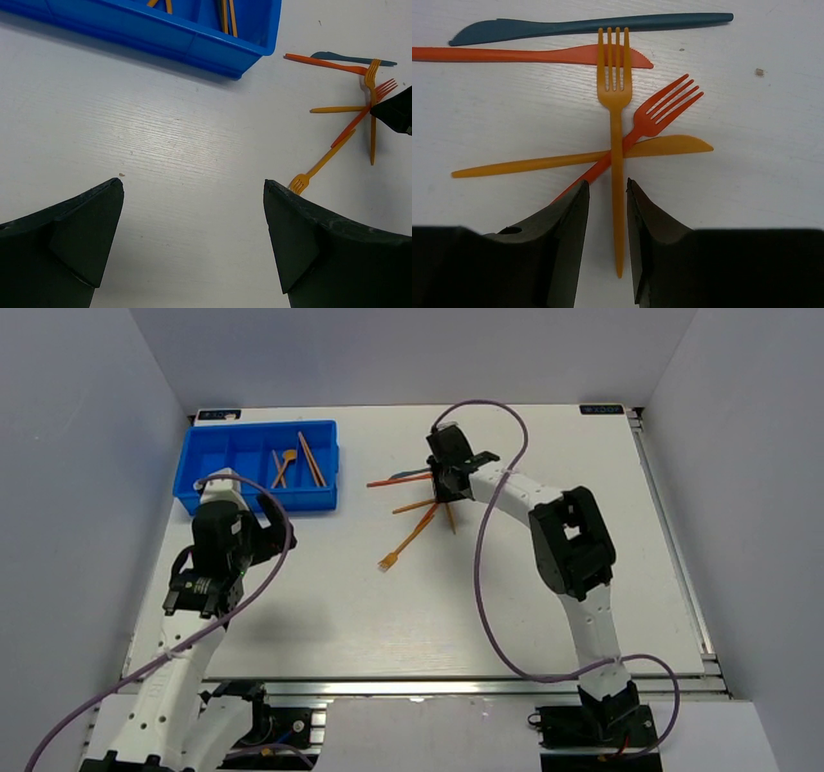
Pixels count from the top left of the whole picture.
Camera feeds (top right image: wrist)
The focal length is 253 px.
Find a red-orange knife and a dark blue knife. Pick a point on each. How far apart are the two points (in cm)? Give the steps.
Red-orange knife: pixel (529, 53), depth ≈ 16.8 cm
Dark blue knife: pixel (592, 27), depth ≈ 16.5 cm
Difference across the image ≈ 4.7 cm
Depth difference = 16.8 - 16.5 = 0.3 cm
Total distance = √(difference across the image² + depth difference²) = √(4.7² + 0.3²) = 4.7 cm
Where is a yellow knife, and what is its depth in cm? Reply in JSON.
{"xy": [541, 164], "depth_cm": 18.1}
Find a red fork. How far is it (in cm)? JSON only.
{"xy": [666, 106], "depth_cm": 17.5}
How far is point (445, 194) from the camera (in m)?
0.188
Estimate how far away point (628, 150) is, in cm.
18.0
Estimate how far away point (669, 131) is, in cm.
17.8
